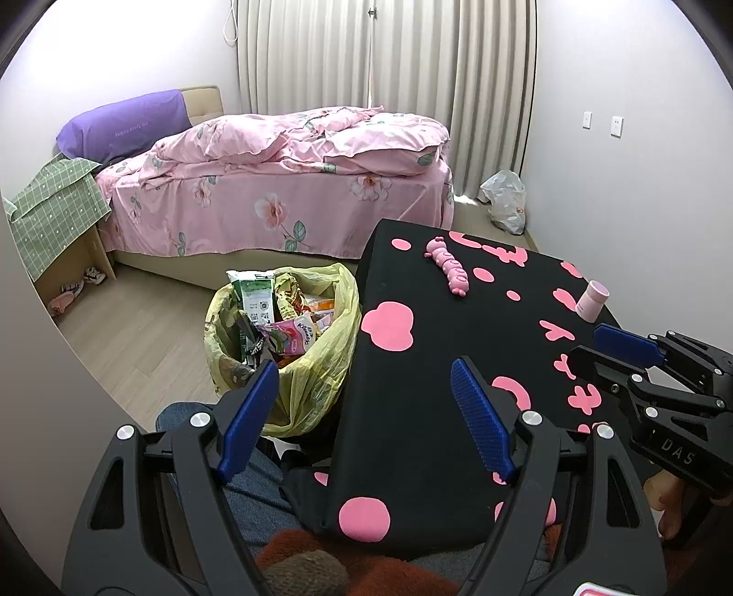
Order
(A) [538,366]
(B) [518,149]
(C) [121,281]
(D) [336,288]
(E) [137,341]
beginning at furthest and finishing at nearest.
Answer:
1. (B) [518,149]
2. (C) [121,281]
3. (E) [137,341]
4. (D) [336,288]
5. (A) [538,366]

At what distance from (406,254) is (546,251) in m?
1.375

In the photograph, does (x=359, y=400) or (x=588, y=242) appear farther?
(x=588, y=242)

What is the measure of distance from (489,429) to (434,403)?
0.687 feet

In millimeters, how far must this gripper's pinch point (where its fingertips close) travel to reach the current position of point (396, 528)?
157

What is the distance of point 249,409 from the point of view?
81 mm

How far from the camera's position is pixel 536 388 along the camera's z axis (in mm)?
288

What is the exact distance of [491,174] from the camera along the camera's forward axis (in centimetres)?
210.3

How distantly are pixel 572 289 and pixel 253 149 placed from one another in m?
0.875

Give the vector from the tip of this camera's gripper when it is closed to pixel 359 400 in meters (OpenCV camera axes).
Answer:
(-0.004, 0.071, 0.133)

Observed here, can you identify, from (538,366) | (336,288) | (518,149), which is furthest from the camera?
(518,149)

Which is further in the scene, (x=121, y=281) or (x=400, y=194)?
(x=121, y=281)

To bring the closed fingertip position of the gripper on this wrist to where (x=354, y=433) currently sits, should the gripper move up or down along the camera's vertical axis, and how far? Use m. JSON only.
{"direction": "down", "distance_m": 0.093}

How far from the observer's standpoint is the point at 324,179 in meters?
0.713

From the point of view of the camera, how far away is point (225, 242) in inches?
36.75

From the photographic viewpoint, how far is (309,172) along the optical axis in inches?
28.09

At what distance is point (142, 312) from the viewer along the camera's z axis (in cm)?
105.3

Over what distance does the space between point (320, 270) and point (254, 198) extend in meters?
0.493

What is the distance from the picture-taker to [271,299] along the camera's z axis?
1.421 ft

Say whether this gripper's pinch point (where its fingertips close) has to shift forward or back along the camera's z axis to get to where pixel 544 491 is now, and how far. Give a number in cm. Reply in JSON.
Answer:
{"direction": "back", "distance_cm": 8.8}

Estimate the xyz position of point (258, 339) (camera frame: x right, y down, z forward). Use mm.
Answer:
(-155, 70, 393)

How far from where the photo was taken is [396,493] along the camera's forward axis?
0.189m

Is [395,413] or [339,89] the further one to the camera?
[339,89]

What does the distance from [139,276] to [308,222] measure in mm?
1227

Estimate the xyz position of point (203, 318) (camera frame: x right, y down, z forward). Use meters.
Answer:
(-0.679, 0.110, 1.055)

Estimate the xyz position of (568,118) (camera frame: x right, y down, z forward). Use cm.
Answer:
(117.9, -100.2, 104.9)

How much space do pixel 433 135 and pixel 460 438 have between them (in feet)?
3.251
